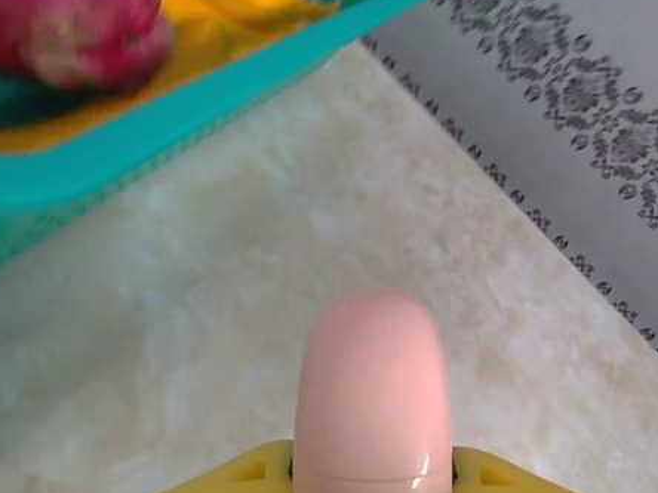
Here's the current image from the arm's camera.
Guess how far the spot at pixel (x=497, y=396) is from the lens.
32.2 centimeters
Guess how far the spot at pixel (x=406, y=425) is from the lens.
7.0 centimeters
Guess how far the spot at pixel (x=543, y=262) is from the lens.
43.3 centimeters
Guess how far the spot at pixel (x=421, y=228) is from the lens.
37.6 centimeters
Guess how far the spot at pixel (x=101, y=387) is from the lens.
21.7 centimeters
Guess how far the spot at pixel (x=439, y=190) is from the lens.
41.4 centimeters
